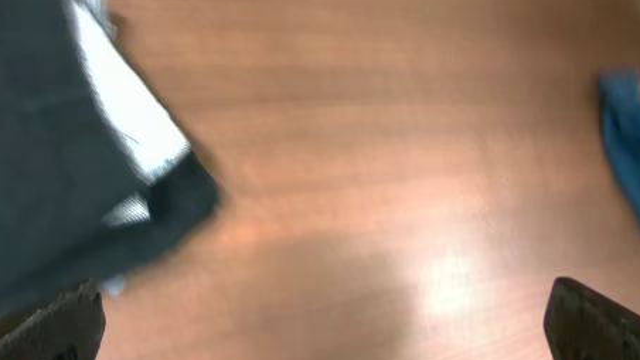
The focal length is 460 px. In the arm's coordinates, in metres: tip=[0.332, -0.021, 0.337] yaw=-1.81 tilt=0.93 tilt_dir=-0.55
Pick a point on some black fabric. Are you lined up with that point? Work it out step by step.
Black fabric: at (4, 173)
Spot straight below the gripper: (170, 327)
Gap right in the picture ≈ -0.125 m
Gap up in the picture ≈ 0.088 m
Picture right, in the arm's axes = (cos(yaw), sin(yaw)) = (cos(-1.81), sin(-1.81)) = (-0.237, -0.972)
Picture up, in the arm's axes = (-sin(yaw), cos(yaw)) = (0.972, -0.237)
Move = gap right × picture right + gap up × picture up = -0.125 × (-0.237, -0.972) + 0.088 × (0.972, -0.237) = (0.115, 0.101) m
Target = tip + move = (0.332, -0.021) + (0.115, 0.101) = (0.447, 0.080) m
Distance to move = √(0.115² + 0.101²) = 0.153 m
Lined up (within 0.02 m)? 0.153 ≥ 0.02, so no
